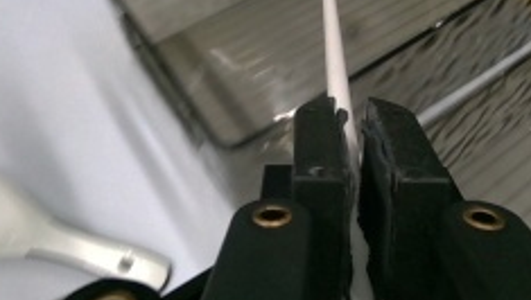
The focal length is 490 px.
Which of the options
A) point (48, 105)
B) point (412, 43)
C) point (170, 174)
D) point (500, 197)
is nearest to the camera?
point (412, 43)

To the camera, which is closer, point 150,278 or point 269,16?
point 150,278

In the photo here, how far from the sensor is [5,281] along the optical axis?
260 millimetres

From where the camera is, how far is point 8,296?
0.839ft

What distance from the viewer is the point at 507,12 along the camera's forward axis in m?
0.25

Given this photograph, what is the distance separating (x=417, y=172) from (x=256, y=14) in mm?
284

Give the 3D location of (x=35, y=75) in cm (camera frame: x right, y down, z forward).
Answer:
(-15.2, -5.0, 33.3)

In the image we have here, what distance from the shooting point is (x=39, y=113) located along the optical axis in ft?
1.03

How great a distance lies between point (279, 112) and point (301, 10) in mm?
88

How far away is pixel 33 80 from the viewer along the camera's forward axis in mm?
331

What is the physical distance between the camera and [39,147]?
301 mm

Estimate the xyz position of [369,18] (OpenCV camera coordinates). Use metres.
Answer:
(0.071, -0.089, 0.324)

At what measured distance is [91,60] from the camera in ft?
1.10

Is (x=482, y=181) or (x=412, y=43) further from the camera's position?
(x=482, y=181)

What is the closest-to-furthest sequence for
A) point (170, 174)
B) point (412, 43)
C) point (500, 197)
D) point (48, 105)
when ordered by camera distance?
point (412, 43) → point (500, 197) → point (170, 174) → point (48, 105)

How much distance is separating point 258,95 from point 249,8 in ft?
0.26

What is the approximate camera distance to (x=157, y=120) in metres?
0.30

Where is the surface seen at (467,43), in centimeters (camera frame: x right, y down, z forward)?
(10.6, -5.6, 24.9)

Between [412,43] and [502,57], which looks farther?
[502,57]

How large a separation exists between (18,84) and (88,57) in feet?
0.15

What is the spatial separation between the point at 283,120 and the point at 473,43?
12.6 cm

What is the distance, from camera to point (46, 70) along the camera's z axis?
334 millimetres

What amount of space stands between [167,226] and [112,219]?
0.104ft
